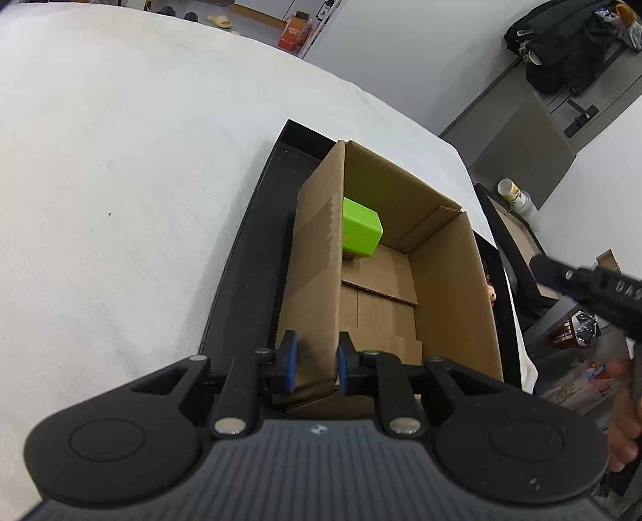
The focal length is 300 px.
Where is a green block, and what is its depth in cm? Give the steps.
Position in the image: (362, 225)
Edges: (362, 256), (363, 206)
Size in the image = √((363 - 362)² + (256 - 206)²) = 50 px
True size ≈ 4.7 cm
Distance = focal length · true size / size in the image = 300 · 4.7 / 50 = 28.2 cm
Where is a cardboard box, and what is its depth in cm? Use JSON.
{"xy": [415, 301], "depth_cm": 31.0}
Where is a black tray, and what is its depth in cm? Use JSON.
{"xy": [244, 315], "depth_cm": 22.8}
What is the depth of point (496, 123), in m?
1.251
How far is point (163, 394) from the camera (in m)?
0.073
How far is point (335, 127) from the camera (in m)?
0.470
